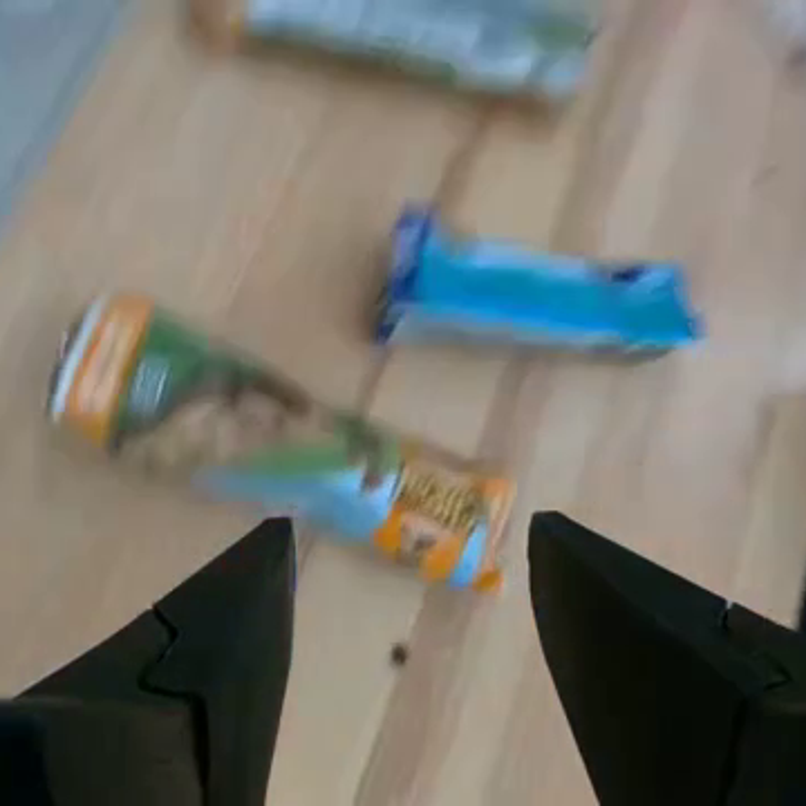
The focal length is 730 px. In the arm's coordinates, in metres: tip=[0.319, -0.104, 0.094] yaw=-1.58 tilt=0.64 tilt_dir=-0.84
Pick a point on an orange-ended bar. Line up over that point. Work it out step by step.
Orange-ended bar: pixel (280, 439)
Spot straight below the gripper: (191, 501)
Gap right in the image ~ 0.020 m
Gap up in the image ~ 0.017 m
Image right, in the arm's axes = (cos(yaw), sin(yaw)) = (cos(-1.58), sin(-1.58)) = (-0.009, -1.000)
Image up, in the arm's axes = (-sin(yaw), cos(yaw)) = (1.000, -0.009)
Move = gap right * image right + gap up * image up = 0.020 * (-0.009, -1.000) + 0.017 * (1.000, -0.009) = (0.017, -0.020) m
New position = tip + move = (0.319, -0.104) + (0.017, -0.020) = (0.336, -0.124) m
Distance to move = sqrt(0.017**2 + (-0.020)**2) = 0.026 m
Lined up to begin with (within 0.02 m)? 0.026 >= 0.02, so no
